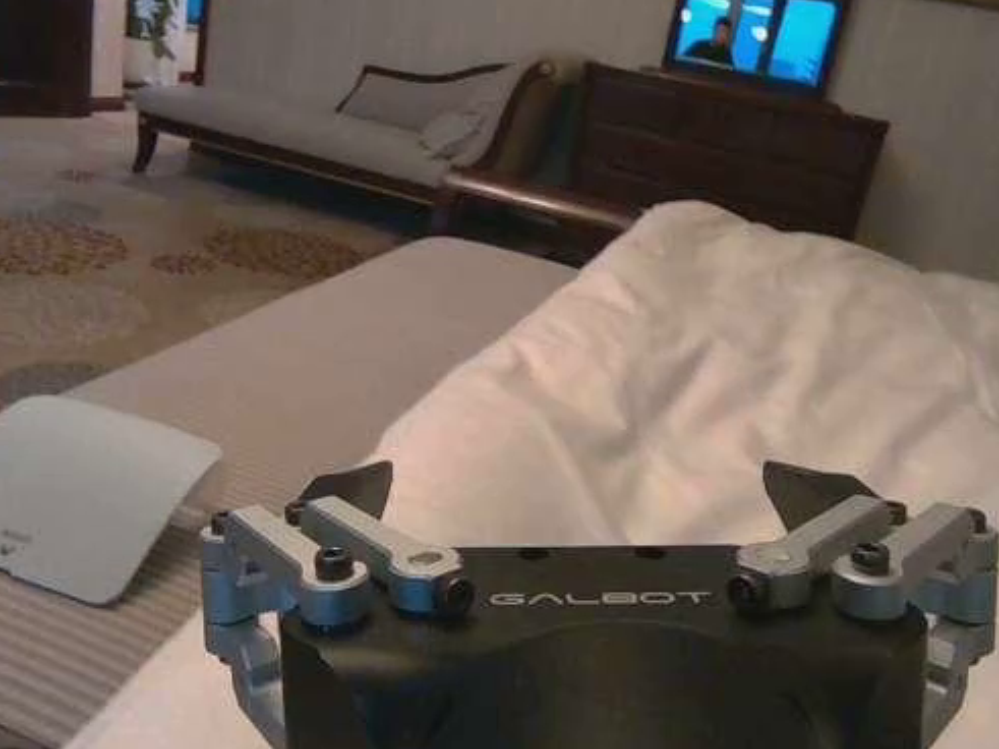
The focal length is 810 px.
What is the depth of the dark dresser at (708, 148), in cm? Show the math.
Real size ≈ 111.3 cm
Edge pixels: (581, 128), (872, 174)
Apparent size = √((872 - 581)² + (174 - 128)²) = 295 px
Distance = focal length · real size / apparent size = 810 · 111.3 / 295 = 305.6 cm
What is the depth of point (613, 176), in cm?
322.9
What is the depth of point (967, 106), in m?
3.27
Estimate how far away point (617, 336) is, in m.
0.74
